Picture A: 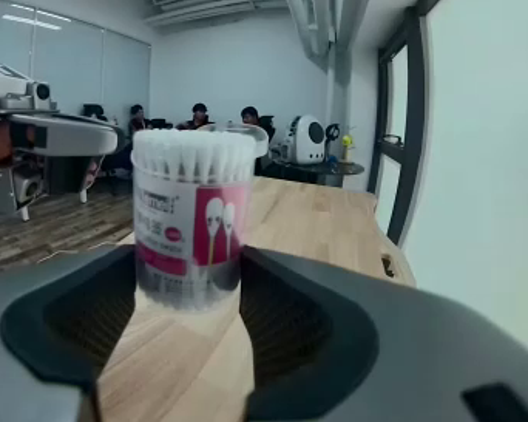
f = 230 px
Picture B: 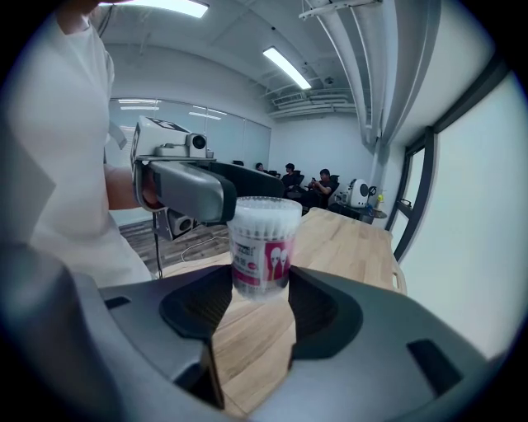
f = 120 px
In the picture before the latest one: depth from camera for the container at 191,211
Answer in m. 0.07
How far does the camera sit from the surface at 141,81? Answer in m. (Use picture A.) 3.24
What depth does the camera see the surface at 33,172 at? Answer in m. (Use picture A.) 0.16
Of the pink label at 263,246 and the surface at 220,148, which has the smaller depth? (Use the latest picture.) pink label at 263,246
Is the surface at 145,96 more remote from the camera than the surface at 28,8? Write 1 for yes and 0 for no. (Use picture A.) 1
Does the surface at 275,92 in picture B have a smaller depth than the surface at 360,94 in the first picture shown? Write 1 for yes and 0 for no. 0
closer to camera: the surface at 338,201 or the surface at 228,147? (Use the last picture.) surface at 338,201
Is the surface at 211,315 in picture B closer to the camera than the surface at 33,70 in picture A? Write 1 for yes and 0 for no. 1
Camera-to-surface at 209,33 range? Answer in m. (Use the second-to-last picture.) 3.07
